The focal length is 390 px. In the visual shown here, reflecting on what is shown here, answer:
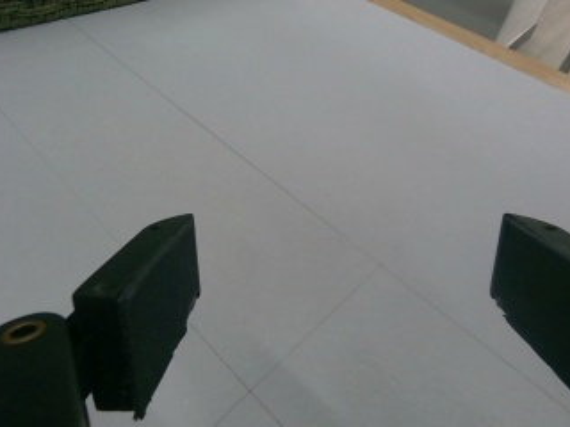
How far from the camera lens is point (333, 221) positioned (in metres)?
0.227

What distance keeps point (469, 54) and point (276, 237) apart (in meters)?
0.312

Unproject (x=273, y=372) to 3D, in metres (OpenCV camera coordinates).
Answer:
(-0.005, 0.069, 0.168)

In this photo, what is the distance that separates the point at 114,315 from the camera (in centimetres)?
6.5

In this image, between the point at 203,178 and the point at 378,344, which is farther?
the point at 203,178

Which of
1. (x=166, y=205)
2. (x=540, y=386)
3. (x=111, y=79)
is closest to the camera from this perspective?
(x=540, y=386)

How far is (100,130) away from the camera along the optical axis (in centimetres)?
26.1

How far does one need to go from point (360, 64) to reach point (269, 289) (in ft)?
0.805

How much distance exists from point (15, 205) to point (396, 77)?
0.982 feet

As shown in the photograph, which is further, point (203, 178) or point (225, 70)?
point (225, 70)

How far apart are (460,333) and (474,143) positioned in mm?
164

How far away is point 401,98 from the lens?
319 millimetres

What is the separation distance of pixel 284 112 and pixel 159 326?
0.237 m

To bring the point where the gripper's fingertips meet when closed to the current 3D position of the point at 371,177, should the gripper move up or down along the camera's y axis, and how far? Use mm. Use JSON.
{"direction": "up", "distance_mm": 31}

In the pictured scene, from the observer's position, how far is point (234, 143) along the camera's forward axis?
10.43 inches

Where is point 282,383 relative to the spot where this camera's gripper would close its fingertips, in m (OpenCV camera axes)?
(-0.017, 0.066, 0.054)

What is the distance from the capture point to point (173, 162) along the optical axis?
0.248 metres

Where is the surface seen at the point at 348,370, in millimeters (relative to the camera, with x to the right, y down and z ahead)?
(28, 70, 171)

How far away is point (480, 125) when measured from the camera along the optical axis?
0.303m

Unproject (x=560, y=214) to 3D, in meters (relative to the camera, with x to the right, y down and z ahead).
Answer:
(0.183, 0.001, 0.245)

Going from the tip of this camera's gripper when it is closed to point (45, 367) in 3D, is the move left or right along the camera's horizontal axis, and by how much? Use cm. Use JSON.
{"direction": "left", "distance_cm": 4.9}

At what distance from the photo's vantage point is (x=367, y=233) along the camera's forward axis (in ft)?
0.732

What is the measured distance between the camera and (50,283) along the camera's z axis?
18.9 cm

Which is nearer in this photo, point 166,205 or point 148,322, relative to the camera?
point 148,322

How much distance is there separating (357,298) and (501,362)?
74 millimetres

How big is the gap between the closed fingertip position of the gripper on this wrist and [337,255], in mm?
102

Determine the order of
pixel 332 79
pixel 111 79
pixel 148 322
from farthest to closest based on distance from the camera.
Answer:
pixel 332 79, pixel 111 79, pixel 148 322
